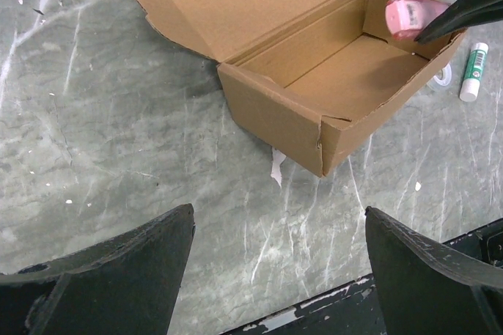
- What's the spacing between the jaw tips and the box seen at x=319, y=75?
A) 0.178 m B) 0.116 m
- A) 0.178 m
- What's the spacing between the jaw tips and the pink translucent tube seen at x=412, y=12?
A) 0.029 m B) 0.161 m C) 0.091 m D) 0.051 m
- B) 0.161 m
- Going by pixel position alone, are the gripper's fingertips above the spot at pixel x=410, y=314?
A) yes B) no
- A) yes
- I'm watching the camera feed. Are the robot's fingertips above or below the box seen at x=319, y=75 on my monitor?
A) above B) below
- B) below
